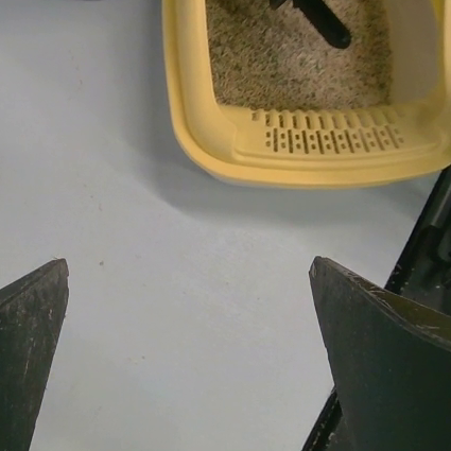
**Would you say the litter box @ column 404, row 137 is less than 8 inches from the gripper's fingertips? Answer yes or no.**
no

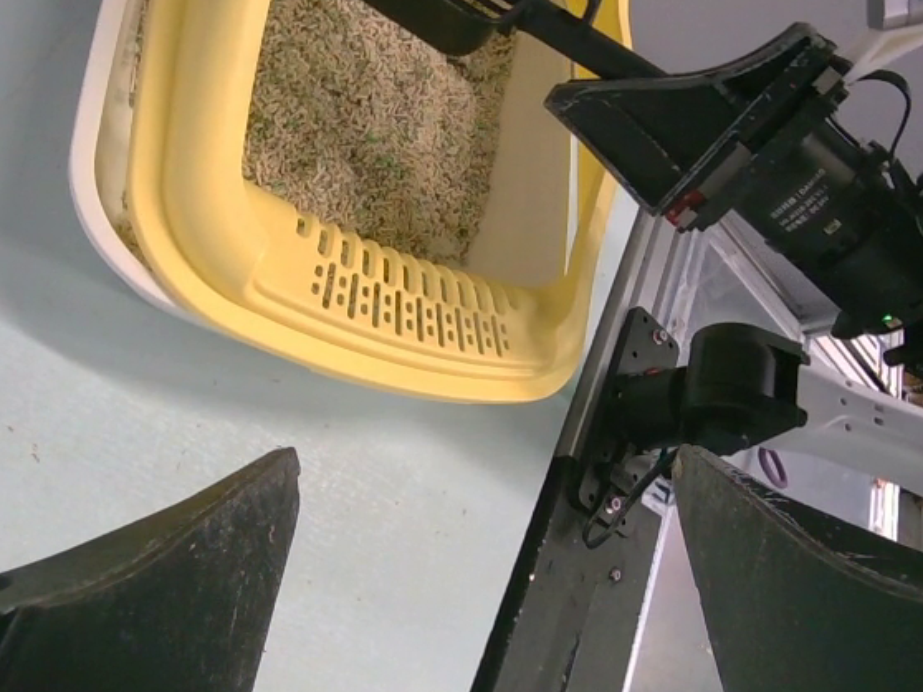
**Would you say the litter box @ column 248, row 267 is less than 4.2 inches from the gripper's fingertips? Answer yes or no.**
no

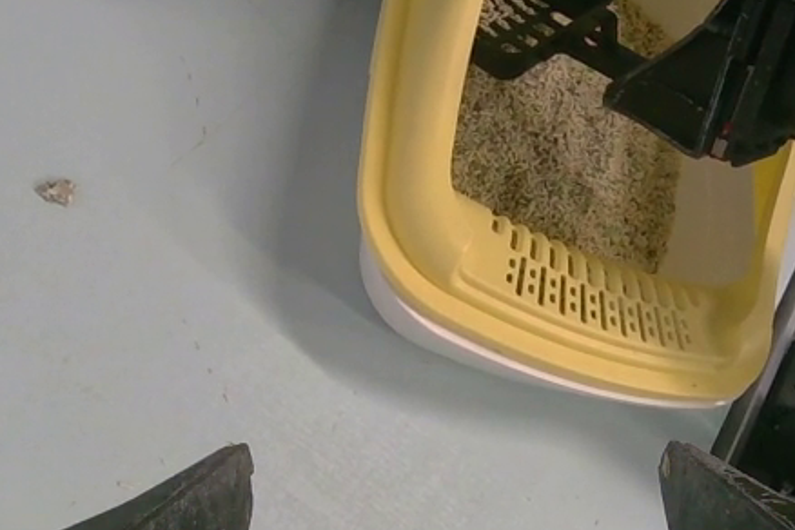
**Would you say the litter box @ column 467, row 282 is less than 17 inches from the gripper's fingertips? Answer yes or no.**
yes

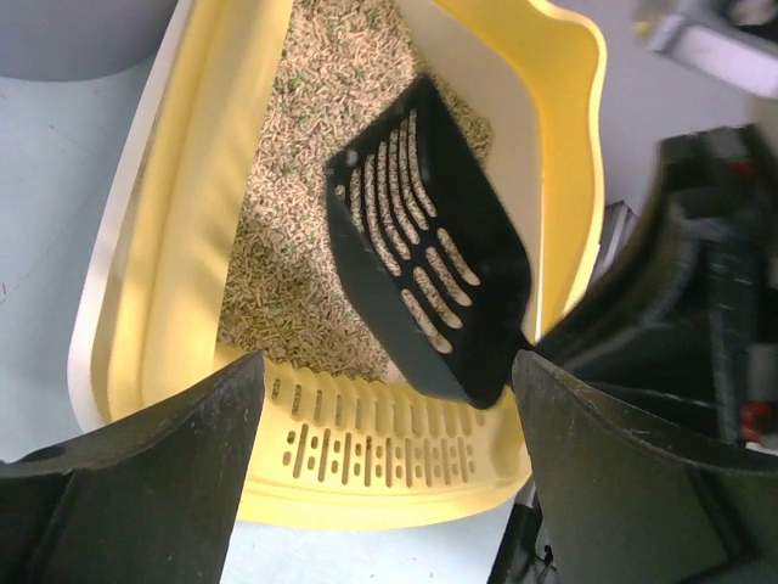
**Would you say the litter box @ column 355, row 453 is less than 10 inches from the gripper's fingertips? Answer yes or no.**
yes

